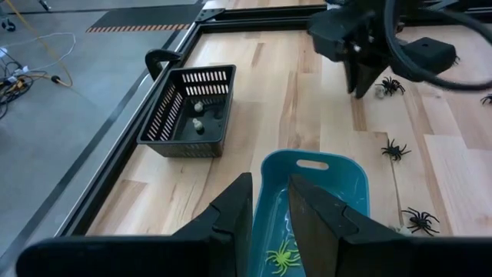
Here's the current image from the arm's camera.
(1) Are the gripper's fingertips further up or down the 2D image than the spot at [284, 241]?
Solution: Up.
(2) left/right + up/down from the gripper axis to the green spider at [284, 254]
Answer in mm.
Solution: 26 mm to the right, 138 mm down.
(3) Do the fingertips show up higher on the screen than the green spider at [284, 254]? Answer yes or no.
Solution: Yes.
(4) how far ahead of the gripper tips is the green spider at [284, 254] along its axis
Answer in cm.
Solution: 10.0 cm.
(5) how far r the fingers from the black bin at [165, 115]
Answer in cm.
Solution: 30.3 cm.
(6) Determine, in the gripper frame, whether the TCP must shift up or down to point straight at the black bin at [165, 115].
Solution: Down.
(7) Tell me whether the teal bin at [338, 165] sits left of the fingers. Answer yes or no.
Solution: No.
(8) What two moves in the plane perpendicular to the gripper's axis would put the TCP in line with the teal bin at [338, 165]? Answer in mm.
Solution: 82 mm to the right, 55 mm down.
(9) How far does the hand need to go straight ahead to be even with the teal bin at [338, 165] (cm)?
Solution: 13.5 cm.
